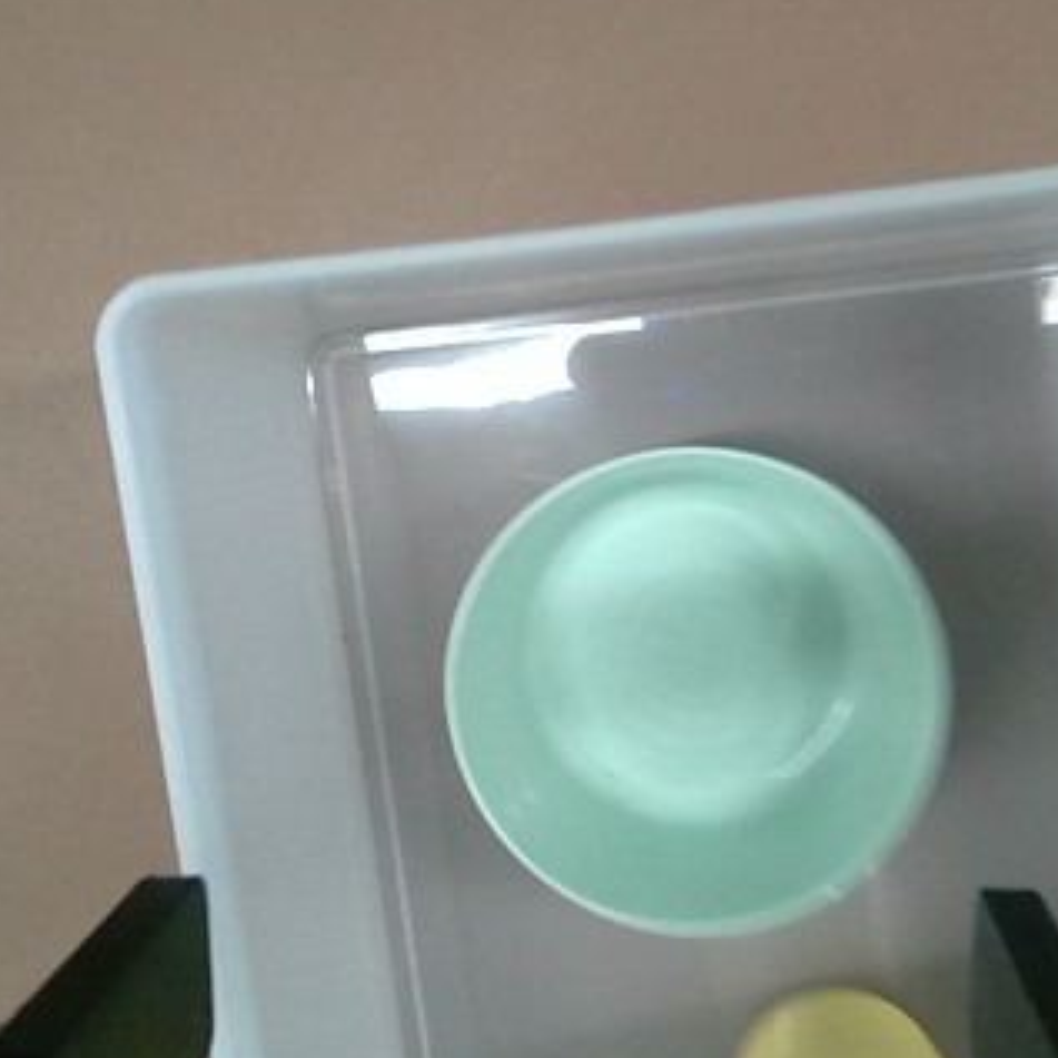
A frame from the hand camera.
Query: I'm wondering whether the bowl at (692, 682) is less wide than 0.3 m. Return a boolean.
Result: True
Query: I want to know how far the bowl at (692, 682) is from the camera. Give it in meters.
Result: The camera is 0.357 m from the bowl at (692, 682).
